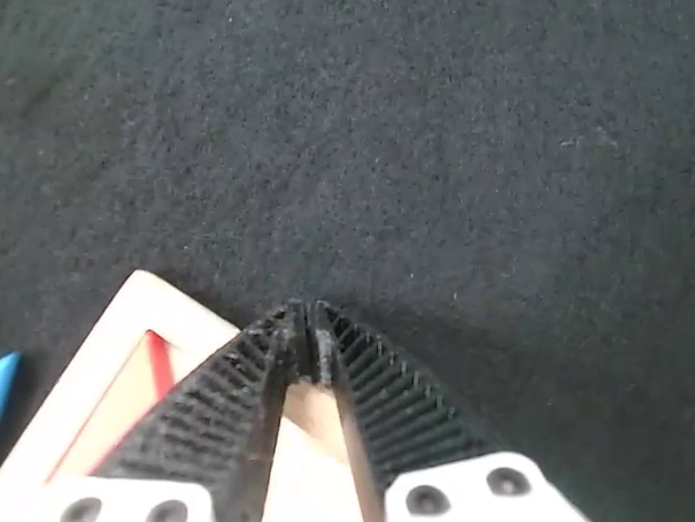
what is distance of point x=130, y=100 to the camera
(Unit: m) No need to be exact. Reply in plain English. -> That's 0.14 m.
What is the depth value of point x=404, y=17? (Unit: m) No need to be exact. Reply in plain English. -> Somewhere near 0.14 m.
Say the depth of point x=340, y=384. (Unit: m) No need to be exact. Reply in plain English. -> That's 0.11 m.
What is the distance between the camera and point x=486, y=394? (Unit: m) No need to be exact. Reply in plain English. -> The depth is 0.13 m.
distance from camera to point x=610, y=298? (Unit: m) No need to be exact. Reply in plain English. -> Close to 0.14 m.
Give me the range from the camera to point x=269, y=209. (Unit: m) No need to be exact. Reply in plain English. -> The depth is 0.14 m.
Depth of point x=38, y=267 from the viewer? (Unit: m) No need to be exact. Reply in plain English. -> 0.13 m from the camera.
